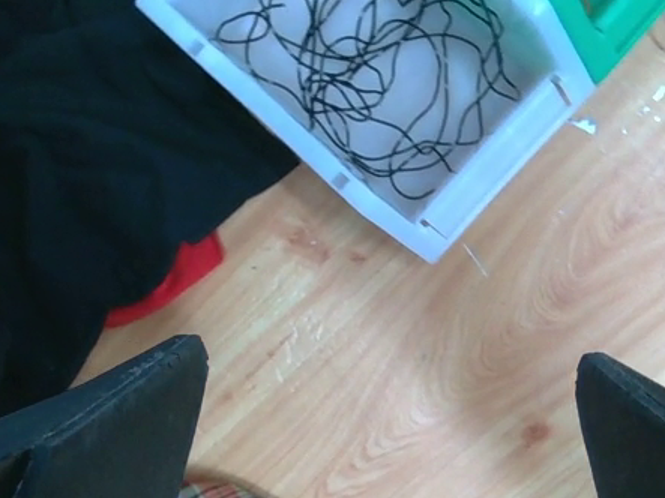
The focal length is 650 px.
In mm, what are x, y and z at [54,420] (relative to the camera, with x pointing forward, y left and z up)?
(95, 40, -25)

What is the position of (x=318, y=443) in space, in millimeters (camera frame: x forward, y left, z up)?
(379, 7, -114)

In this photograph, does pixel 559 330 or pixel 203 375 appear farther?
pixel 559 330

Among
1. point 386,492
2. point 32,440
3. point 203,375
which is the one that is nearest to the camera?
point 32,440

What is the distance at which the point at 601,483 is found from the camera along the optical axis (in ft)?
0.399

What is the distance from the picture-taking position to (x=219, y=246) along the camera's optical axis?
38.1 centimetres

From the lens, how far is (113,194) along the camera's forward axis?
36.1 cm

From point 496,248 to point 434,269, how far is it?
0.118ft

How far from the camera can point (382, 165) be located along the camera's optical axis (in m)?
0.356

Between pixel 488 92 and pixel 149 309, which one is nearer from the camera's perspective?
pixel 488 92

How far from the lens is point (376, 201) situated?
0.955 ft

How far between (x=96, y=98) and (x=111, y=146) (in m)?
0.029

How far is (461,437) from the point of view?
0.363 metres

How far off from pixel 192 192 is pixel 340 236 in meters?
0.083

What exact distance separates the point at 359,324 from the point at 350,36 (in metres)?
0.159

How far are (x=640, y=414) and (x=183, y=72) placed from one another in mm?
320

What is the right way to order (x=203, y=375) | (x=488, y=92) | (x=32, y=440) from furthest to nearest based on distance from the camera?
1. (x=488, y=92)
2. (x=203, y=375)
3. (x=32, y=440)

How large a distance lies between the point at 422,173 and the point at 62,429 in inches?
11.14

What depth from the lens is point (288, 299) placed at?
378 millimetres

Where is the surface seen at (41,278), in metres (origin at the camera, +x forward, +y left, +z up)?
(0.369, 0.159, -0.016)

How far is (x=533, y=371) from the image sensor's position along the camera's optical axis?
0.353 metres

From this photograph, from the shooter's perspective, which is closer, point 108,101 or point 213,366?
point 108,101

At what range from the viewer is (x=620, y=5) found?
294 millimetres
